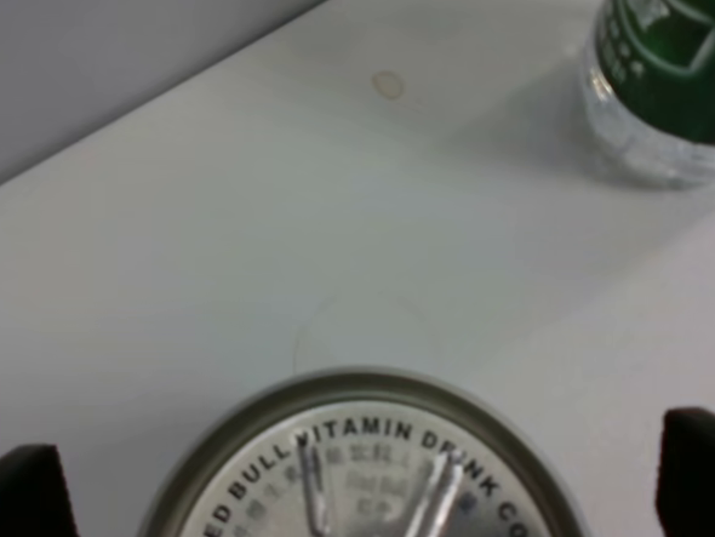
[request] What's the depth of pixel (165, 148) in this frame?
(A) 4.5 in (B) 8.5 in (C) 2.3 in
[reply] B
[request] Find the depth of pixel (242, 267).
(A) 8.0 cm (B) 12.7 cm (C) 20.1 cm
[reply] C
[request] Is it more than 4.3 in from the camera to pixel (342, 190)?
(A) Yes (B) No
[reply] A
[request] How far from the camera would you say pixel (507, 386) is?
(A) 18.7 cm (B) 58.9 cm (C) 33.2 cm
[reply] A
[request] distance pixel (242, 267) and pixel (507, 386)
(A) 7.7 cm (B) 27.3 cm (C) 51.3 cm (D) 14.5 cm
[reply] A
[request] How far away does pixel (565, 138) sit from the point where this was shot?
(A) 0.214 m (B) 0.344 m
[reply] A
